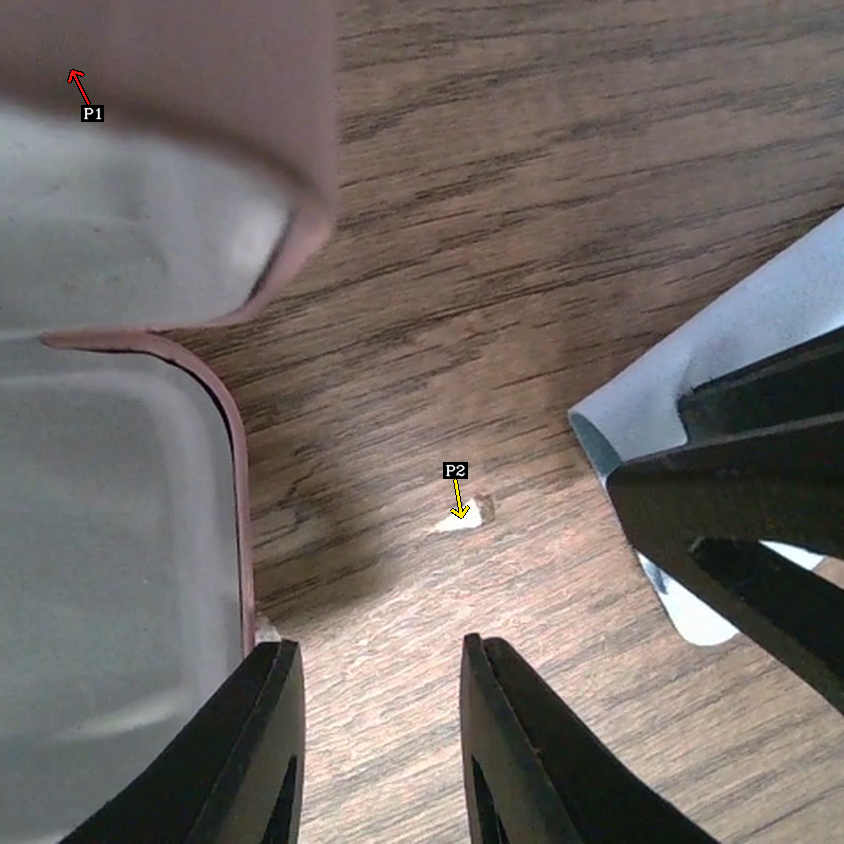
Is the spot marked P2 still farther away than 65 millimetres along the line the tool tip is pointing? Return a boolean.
false

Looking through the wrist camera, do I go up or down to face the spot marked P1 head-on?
up

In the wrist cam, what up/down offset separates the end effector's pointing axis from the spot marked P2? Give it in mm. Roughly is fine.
up by 10 millimetres

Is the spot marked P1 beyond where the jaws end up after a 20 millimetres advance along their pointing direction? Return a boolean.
true

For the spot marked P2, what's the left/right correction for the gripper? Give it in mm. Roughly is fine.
right by 13 millimetres

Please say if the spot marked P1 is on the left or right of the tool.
left

